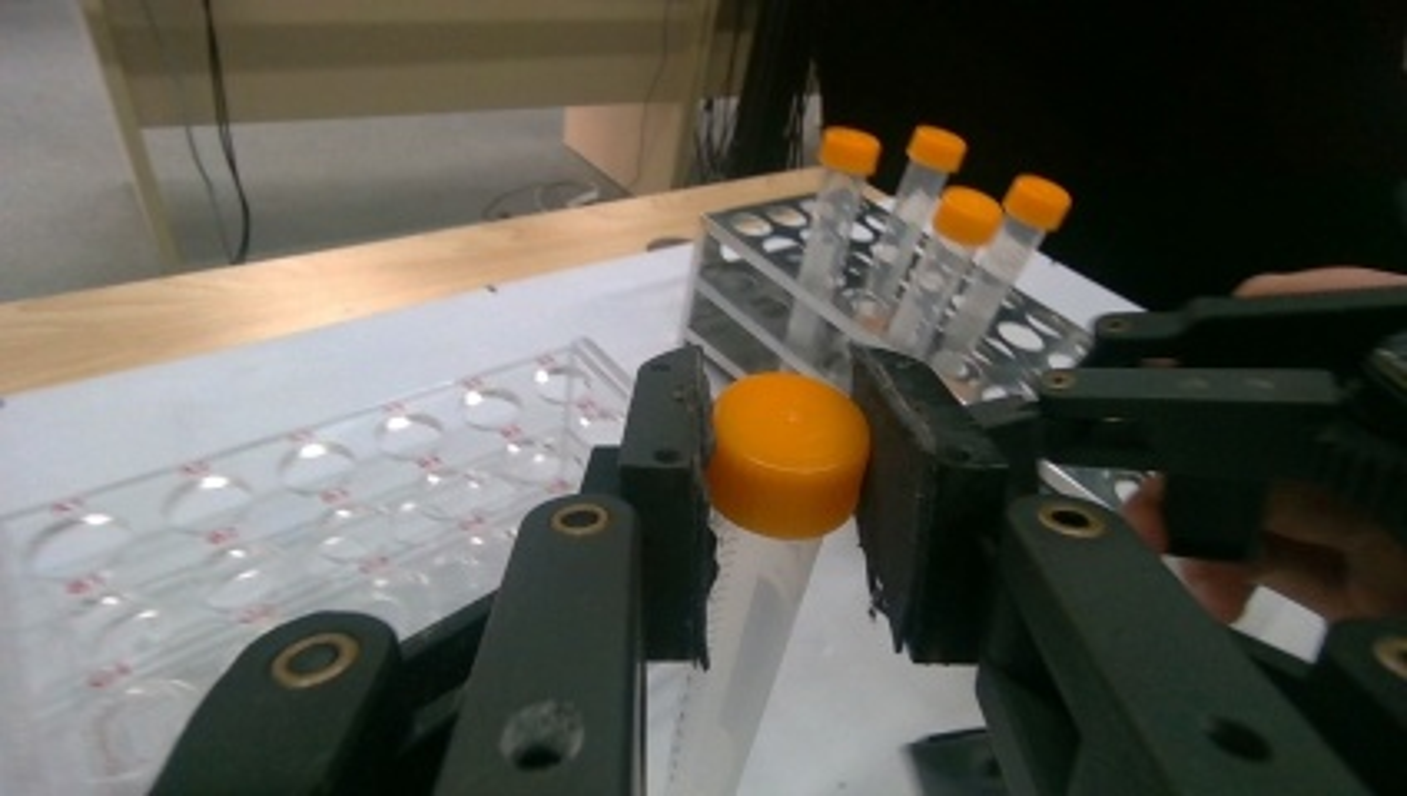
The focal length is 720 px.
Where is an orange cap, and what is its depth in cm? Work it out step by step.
Location: (970, 210)
Edge pixels: (941, 203), (994, 230)
Span in pixels = √((994 − 941)² + (230 − 203)²) = 59 px
Actual span ≈ 1.9 cm
Depth = focal length × actual span / span in pixels = 720 × 1.9 / 59 = 23.2 cm
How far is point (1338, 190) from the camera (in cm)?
83.4
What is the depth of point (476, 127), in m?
2.348
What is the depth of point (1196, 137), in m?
0.940
